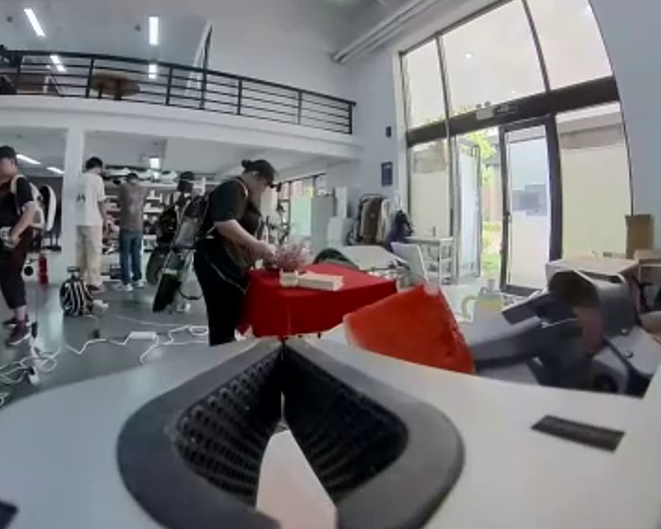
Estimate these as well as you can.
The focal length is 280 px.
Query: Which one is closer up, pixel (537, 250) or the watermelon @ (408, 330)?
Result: the watermelon @ (408, 330)
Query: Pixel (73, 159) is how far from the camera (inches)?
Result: It's about 110.4 inches away.
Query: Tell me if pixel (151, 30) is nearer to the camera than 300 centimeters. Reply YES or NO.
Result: NO.
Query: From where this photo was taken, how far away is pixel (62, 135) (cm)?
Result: Roughly 292.4 centimeters.
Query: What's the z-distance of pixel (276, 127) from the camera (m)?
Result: Depth: 4.415 meters.
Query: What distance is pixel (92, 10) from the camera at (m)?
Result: Depth: 2.846 meters.
